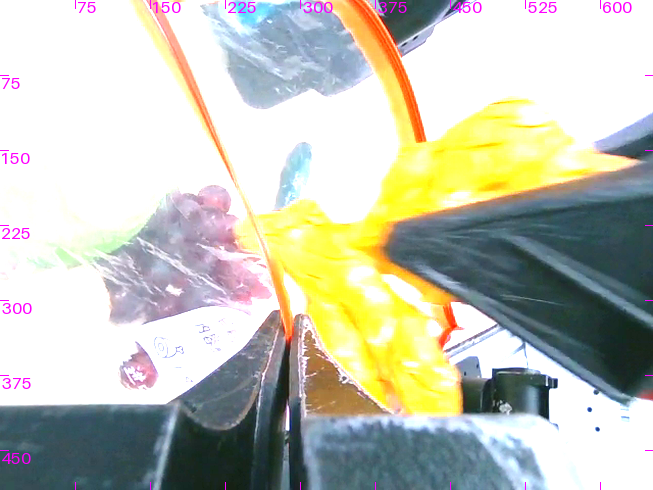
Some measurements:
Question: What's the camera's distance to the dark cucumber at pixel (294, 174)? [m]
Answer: 0.426m

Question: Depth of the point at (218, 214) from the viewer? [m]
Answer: 0.177m

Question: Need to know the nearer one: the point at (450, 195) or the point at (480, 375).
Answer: the point at (450, 195)

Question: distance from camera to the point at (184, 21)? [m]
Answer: 0.375m

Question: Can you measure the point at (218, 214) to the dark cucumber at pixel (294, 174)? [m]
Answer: 0.256m

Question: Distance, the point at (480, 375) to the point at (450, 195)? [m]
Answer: 0.586m

